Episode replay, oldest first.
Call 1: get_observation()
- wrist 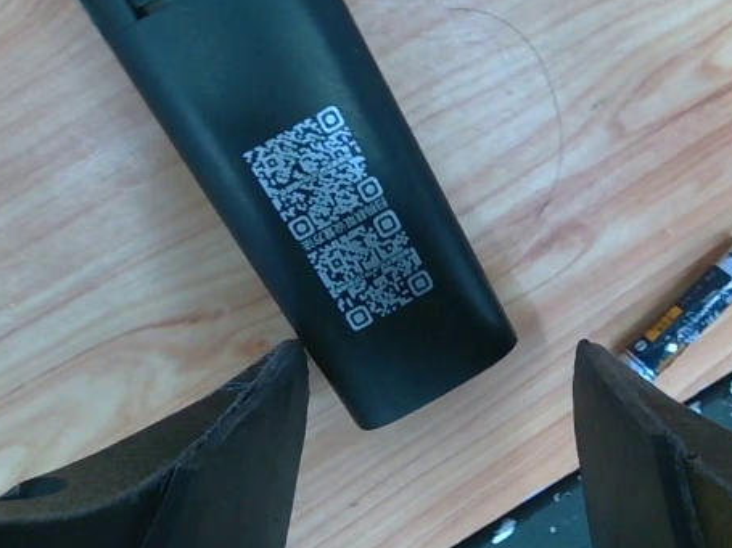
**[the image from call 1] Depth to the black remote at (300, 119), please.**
Estimated at 12.5 cm.

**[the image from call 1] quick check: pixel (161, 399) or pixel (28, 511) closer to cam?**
Pixel (28, 511) is nearer the lens.

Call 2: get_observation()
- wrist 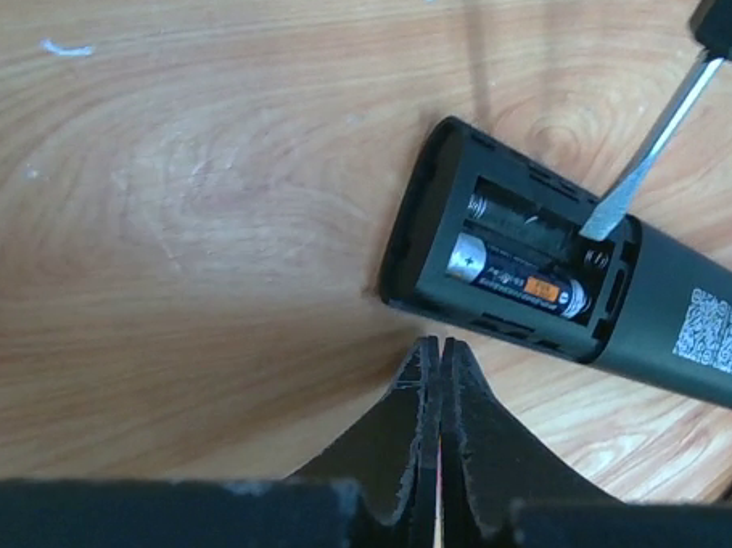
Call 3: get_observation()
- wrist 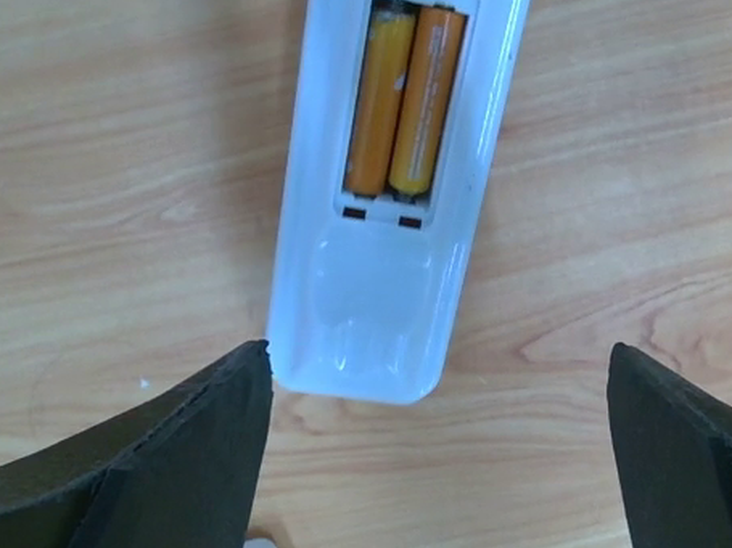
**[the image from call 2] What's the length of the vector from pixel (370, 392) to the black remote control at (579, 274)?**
Just about 5.6 cm.

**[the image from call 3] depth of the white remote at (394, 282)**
Roughly 17.5 cm from the viewpoint.

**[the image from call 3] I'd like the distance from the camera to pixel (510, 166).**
Approximately 18.3 cm.

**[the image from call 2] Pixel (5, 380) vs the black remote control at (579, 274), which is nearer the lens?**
Pixel (5, 380).

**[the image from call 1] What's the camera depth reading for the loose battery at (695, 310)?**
It's 15.4 cm away.

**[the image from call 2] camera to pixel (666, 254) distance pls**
The camera is 17.0 cm from pixel (666, 254).

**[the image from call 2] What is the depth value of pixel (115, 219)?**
It's roughly 11.5 cm from the lens.

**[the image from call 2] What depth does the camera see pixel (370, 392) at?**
Approximately 14.7 cm.

